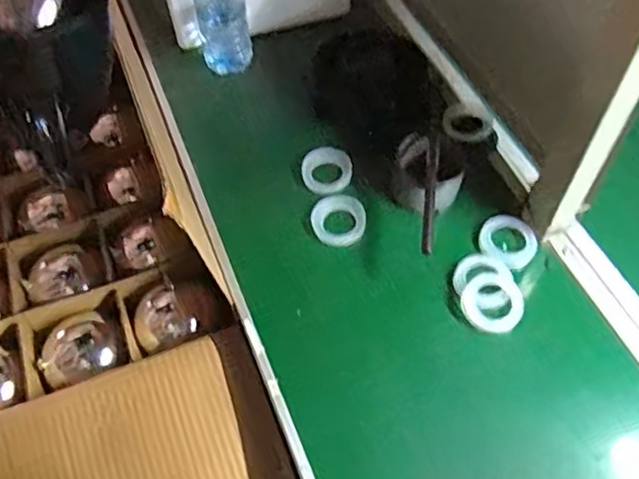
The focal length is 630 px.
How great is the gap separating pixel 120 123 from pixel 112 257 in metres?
0.209

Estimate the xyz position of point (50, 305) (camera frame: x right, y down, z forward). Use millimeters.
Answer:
(-306, 74, 707)

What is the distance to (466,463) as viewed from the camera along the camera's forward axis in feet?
1.948

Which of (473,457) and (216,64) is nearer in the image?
(473,457)

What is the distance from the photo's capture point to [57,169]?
81.6 cm

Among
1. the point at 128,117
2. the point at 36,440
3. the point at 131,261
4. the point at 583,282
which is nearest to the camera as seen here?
the point at 36,440

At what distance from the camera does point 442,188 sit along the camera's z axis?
676mm

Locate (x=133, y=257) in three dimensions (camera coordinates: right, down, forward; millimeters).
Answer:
(-232, 22, 779)

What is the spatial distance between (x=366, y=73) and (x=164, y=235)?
0.323 metres

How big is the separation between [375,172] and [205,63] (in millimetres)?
294

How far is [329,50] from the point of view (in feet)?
2.646

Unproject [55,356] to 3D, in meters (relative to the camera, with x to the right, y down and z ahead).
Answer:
(-0.294, 0.130, 0.694)

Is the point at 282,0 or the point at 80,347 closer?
the point at 80,347

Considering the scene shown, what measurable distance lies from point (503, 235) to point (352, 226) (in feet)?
0.534

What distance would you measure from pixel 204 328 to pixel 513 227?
14.17 inches

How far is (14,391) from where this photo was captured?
2.219 ft

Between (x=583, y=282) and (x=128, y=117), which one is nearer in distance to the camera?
(x=583, y=282)

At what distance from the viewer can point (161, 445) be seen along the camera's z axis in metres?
0.603

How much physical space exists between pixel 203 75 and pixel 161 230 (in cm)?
21.7

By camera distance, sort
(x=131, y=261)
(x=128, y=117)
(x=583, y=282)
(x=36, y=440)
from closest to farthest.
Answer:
(x=36, y=440), (x=583, y=282), (x=131, y=261), (x=128, y=117)

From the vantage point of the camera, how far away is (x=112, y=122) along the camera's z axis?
86.5 cm

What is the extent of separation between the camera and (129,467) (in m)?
0.596

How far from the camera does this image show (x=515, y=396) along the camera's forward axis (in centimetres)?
60.2
